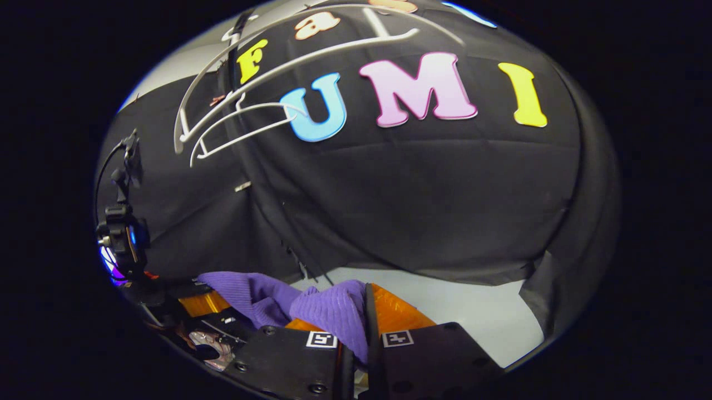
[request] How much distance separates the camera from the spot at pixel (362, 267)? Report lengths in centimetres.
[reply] 107.2
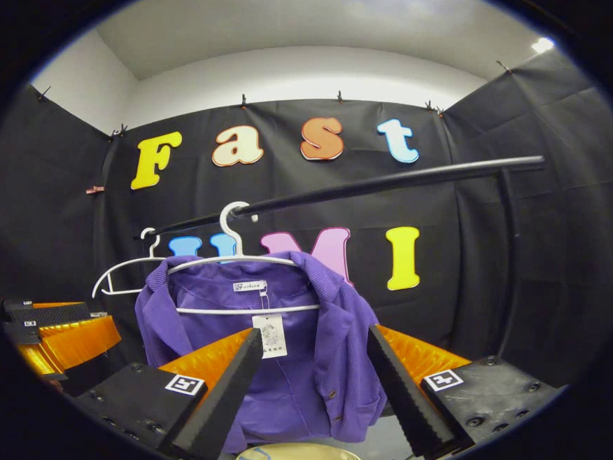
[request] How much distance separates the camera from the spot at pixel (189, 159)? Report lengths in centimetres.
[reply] 85.5
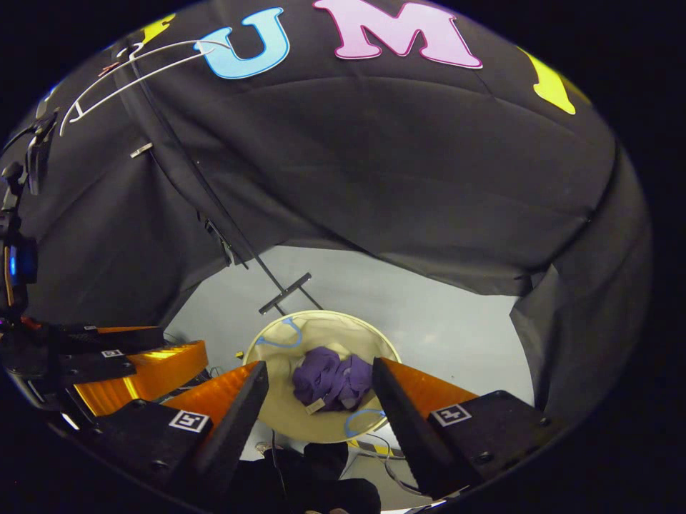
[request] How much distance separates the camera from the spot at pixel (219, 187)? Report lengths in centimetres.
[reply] 80.5
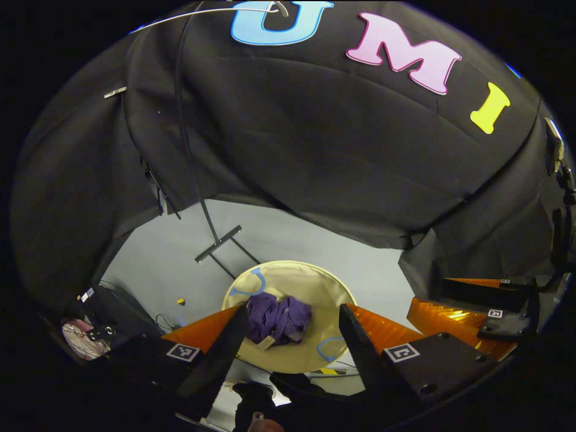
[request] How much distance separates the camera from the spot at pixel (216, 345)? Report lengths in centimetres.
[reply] 8.6
